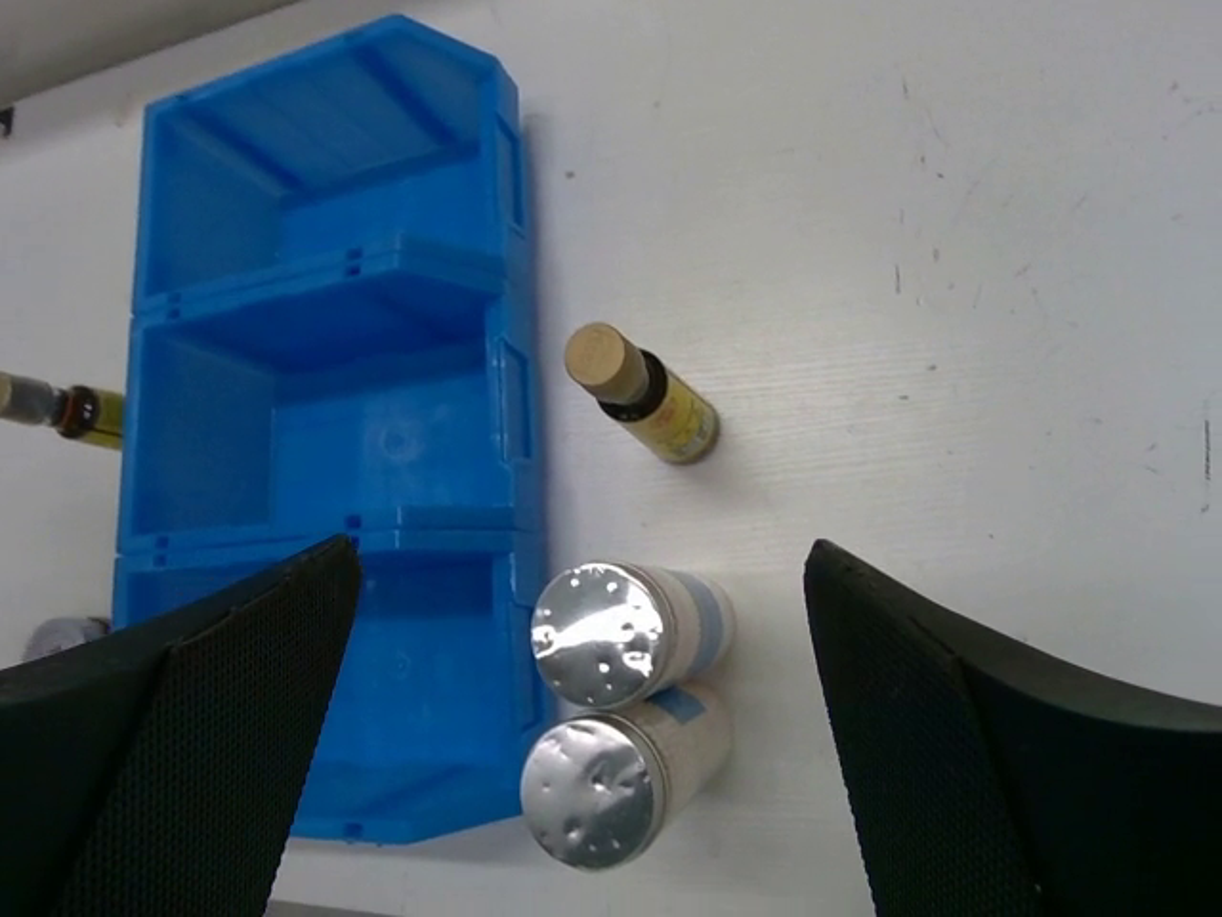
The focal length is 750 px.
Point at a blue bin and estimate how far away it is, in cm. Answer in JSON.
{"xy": [333, 352], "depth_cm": 51.8}
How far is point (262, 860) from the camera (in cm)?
11.0
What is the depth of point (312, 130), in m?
0.516
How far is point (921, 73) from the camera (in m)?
0.436
